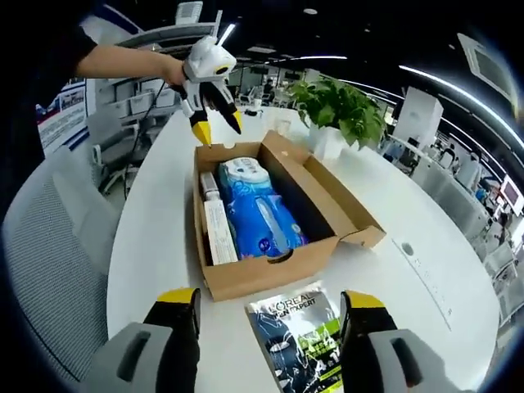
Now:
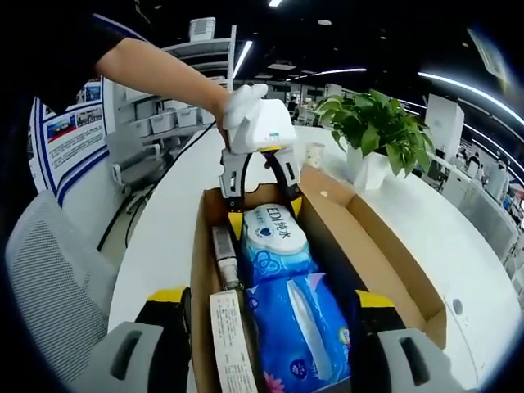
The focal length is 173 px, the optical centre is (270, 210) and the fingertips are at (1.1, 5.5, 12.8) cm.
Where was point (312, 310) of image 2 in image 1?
[273, 214]
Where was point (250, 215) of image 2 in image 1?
[229, 162]
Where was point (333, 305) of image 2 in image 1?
[288, 214]
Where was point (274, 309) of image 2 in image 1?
[247, 211]
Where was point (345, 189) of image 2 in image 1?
[302, 151]
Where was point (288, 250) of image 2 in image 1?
[256, 180]
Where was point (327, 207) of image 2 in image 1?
[286, 160]
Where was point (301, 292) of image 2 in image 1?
[266, 204]
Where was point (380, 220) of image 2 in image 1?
[330, 175]
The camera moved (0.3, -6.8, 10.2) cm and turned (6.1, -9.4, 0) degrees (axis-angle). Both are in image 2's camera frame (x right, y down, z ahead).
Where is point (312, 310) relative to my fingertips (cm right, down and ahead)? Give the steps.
Match in image 1: (273, 214)
Lens distortion: too large to triangulate
Depth by eye ≈ 14.3 cm
Right of the camera ≈ 4.1 cm
Down from the camera ≈ 9.7 cm
Offset = (right, down, depth) - fingertips = (4.1, 9.7, 14.3) - (1.1, 5.5, 12.8) = (3.0, 4.2, 1.5) cm
Is that point where the fingertips would close? no
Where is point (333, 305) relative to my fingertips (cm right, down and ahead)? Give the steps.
Match in image 1: (288, 214)
Lens distortion: too large to triangulate
Depth by eye ≈ 15.0 cm
Right of the camera ≈ 6.5 cm
Down from the camera ≈ 9.8 cm
Offset = (right, down, depth) - fingertips = (6.5, 9.8, 15.0) - (1.1, 5.5, 12.8) = (5.4, 4.3, 2.2) cm
Is that point where the fingertips would close? no
